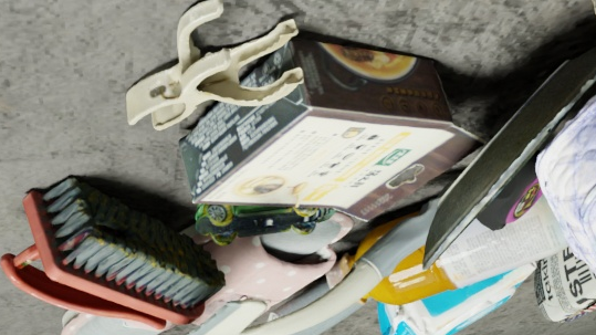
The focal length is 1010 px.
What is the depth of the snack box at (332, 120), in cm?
56.5
